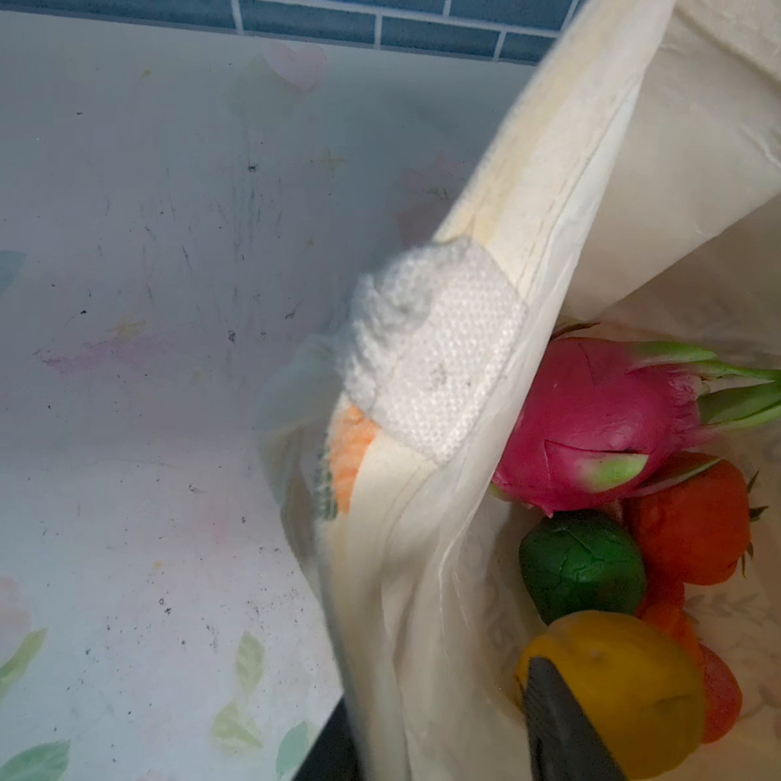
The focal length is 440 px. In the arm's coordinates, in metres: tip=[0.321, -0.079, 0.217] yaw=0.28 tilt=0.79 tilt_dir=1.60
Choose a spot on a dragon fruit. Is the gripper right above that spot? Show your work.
Dragon fruit: pixel (615, 408)
Spot straight below the gripper: (372, 602)
Gap right in the image ~ 0.083 m
Gap up in the image ~ 0.080 m
Image right, in the arm's axes = (cos(yaw), sin(yaw)) = (cos(0.28), sin(0.28)) = (0.961, 0.276)
Image up, in the arm's axes = (-sin(yaw), cos(yaw)) = (-0.276, 0.961)
Move = gap right * image right + gap up * image up = 0.083 * (0.961, 0.276) + 0.080 * (-0.276, 0.961) = (0.058, 0.100) m
Target = tip + move = (0.321, -0.079) + (0.058, 0.100) = (0.379, 0.021) m
Distance to move = sqrt(0.058**2 + 0.100**2) = 0.116 m
Lined up (within 0.02 m)? 0.116 >= 0.02, so no
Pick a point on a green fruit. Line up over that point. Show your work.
Green fruit: pixel (580, 560)
Spot straight below the gripper: (372, 602)
Gap right in the image ~ 0.086 m
Gap up in the image ~ 0.024 m
Image right, in the arm's axes = (cos(yaw), sin(yaw)) = (cos(0.28), sin(0.28)) = (0.961, 0.276)
Image up, in the arm's axes = (-sin(yaw), cos(yaw)) = (-0.276, 0.961)
Move = gap right * image right + gap up * image up = 0.086 * (0.961, 0.276) + 0.024 * (-0.276, 0.961) = (0.076, 0.047) m
Target = tip + move = (0.321, -0.079) + (0.076, 0.047) = (0.397, -0.032) m
Distance to move = sqrt(0.076**2 + 0.047**2) = 0.089 m
Lined up before the move (within 0.02 m)? 0.089 >= 0.02, so no
